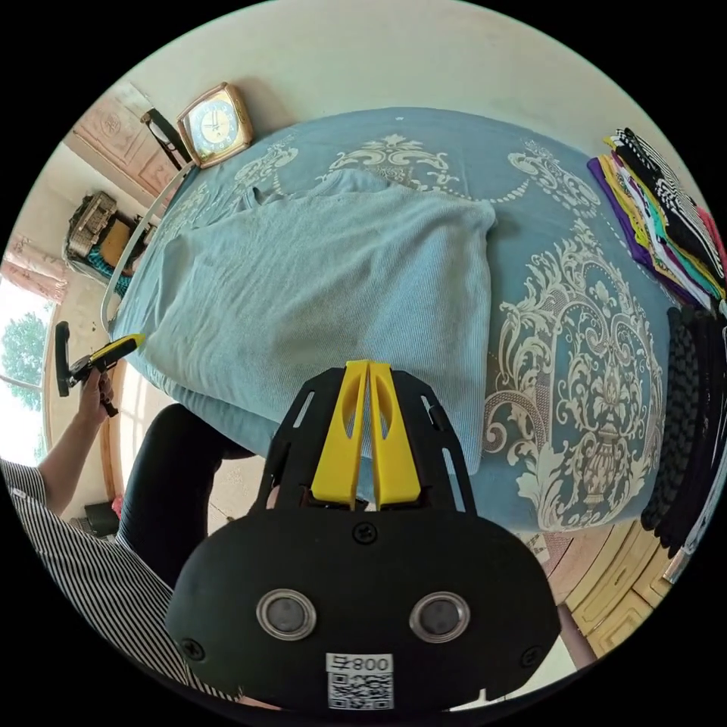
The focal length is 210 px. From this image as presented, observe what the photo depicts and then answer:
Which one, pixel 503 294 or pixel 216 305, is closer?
pixel 503 294

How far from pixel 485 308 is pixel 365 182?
31.3cm

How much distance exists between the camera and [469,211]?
0.22m

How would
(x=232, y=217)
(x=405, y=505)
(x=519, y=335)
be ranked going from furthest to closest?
(x=232, y=217), (x=519, y=335), (x=405, y=505)

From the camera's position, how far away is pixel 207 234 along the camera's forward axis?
0.37m

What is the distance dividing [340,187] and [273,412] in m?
0.41

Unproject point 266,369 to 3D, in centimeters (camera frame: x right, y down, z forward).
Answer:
(-11.7, 0.1, 23.9)

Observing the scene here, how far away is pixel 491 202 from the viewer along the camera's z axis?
0.26m

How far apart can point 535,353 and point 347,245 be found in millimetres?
285

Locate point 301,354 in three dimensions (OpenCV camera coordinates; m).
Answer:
(-0.072, -0.017, 0.239)

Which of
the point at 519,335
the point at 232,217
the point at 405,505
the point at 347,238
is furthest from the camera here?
the point at 232,217

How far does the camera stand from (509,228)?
0.791 ft

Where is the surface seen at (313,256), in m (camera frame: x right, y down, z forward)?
(-0.074, -0.165, 0.282)

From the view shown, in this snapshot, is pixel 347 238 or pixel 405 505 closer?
pixel 405 505

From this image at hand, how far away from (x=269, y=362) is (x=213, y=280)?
0.828 feet

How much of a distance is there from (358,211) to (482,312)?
10.09 inches

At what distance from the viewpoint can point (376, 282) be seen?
0.25 m

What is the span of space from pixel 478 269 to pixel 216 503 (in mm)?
1581

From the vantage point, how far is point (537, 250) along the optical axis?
0.739 ft

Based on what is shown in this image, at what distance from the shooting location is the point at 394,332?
0.763 ft

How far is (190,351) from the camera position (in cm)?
28.2

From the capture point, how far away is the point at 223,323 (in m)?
0.28

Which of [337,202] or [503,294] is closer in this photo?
[503,294]
